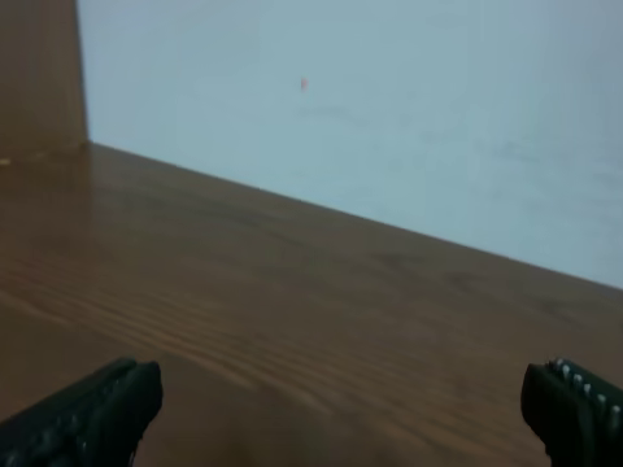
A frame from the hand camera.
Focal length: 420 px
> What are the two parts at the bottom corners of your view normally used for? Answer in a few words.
Grasping and holding objects
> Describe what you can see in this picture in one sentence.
Two dark, ridged gripper fingers show at the bottom corners in front of a bare brown wood-grained surface, with a pale upright surface behind it and a brown panel at the left edge.
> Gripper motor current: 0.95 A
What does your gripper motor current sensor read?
The gripper motor current reads 0.95 A.
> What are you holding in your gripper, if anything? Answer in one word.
Nothing
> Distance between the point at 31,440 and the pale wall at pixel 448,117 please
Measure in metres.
0.543
